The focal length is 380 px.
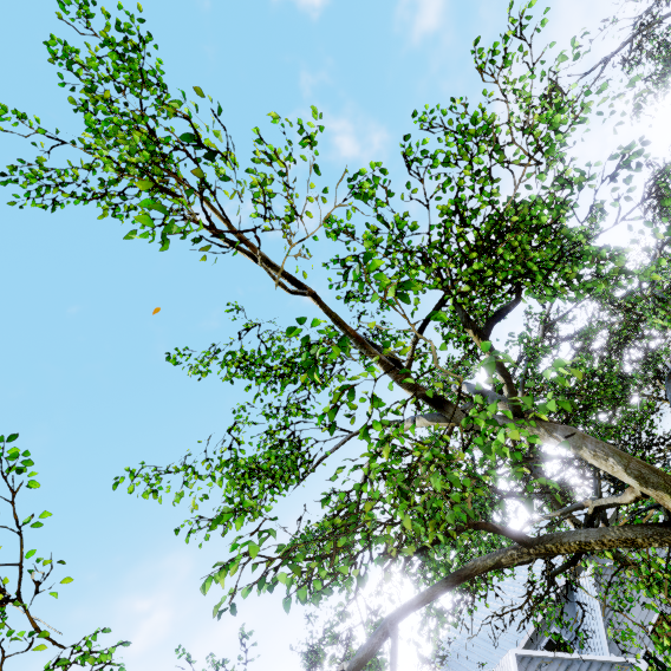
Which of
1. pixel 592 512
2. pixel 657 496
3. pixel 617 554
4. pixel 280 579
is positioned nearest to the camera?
pixel 280 579

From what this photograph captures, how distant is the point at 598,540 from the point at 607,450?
3.96ft

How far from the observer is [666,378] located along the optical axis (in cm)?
696

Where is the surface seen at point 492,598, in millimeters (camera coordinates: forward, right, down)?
(26344, 10719, 17869)

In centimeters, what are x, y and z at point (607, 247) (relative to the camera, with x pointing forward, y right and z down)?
(557, 411, -134)

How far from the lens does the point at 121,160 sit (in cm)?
636

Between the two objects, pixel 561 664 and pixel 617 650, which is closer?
pixel 561 664

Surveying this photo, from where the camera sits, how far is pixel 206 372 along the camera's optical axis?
8.33 metres

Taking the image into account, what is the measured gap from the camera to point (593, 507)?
6.12 m

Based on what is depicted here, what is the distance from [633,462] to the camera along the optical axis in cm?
518

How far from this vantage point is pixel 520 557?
5.71 meters

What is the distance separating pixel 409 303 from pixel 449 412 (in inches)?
197

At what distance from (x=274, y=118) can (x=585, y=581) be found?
27.8m

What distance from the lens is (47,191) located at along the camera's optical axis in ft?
21.2

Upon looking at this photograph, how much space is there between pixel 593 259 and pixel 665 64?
157 ft

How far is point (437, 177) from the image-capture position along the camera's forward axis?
7.67m

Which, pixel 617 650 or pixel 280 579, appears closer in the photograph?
pixel 280 579

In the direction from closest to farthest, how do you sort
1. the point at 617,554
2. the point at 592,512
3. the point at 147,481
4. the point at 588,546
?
the point at 588,546 < the point at 592,512 < the point at 147,481 < the point at 617,554

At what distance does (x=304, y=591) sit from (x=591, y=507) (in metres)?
5.18

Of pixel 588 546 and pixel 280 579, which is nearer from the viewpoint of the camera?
pixel 280 579

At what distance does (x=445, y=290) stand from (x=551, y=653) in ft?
54.2

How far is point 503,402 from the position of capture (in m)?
7.09

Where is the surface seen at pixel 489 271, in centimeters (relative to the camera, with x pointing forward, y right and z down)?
(649, 269, -114)
